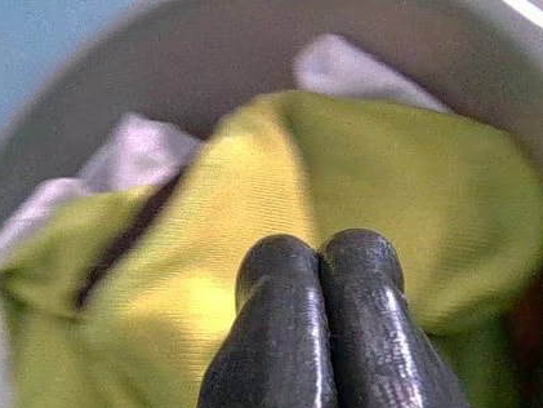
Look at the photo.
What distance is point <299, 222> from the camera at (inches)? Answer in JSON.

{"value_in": 7.5}

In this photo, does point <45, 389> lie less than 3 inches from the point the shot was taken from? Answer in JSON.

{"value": false}

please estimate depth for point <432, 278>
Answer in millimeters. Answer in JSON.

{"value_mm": 182}

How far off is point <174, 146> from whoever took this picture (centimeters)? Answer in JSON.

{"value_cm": 31.8}

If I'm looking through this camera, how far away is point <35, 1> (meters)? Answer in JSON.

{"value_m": 0.337}

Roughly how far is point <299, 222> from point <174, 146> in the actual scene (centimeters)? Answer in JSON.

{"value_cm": 15.1}

